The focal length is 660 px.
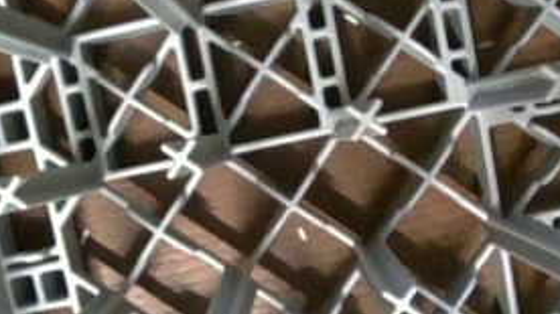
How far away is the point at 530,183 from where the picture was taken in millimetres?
262

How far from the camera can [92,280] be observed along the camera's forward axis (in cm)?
27.3

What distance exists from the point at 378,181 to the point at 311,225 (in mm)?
33

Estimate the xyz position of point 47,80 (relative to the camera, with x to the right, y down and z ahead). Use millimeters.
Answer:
(-94, -31, 266)

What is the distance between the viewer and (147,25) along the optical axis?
260 mm

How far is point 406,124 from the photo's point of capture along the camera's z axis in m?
0.27

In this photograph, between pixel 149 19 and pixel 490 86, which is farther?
pixel 149 19

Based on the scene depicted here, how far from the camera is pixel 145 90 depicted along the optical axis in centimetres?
26.4

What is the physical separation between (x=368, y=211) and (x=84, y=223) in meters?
0.12

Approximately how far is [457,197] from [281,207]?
0.07m

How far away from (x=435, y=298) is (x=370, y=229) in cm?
3.9

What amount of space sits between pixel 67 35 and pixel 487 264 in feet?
0.62

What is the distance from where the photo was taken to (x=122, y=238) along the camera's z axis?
0.912 feet

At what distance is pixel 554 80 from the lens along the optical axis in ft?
0.60

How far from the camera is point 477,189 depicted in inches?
10.57

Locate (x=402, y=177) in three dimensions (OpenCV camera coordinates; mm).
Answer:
(50, 9, 272)

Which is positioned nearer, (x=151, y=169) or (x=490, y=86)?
(x=490, y=86)

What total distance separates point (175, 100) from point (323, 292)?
0.10 metres

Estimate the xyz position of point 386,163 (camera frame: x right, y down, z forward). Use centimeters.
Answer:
(4.3, 0.3, 27.2)

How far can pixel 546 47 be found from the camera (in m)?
0.26

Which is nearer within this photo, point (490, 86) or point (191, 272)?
point (490, 86)
